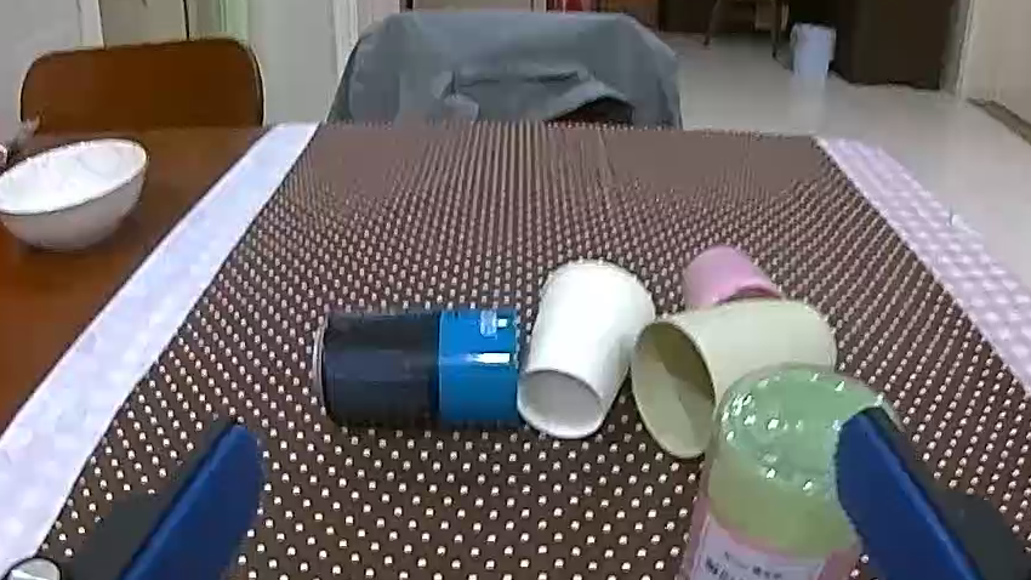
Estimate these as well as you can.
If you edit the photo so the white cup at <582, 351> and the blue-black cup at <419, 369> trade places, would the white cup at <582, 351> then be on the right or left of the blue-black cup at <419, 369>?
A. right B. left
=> B.
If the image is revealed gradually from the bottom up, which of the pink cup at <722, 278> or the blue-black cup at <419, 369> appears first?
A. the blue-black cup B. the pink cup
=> A.
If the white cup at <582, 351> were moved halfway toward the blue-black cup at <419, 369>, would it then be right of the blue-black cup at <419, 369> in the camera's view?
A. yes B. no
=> A.
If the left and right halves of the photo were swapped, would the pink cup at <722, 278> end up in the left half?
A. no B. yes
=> B.
